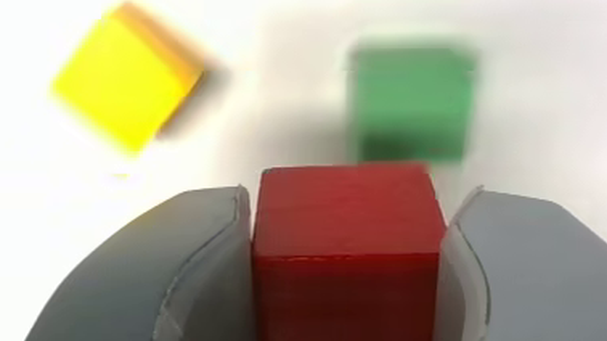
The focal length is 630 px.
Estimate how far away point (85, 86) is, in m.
0.226
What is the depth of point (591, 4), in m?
0.244
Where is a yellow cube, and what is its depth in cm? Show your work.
Position in the image: (132, 73)
Endpoints: (83, 40), (174, 111)
Span in pixels = √((174 - 83)² + (111 - 40)²) = 115 px
Actual span ≈ 4.0 cm
Distance = focal length · actual span / span in pixels = 630 · 4.0 / 115 = 21.9 cm
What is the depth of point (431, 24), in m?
0.250
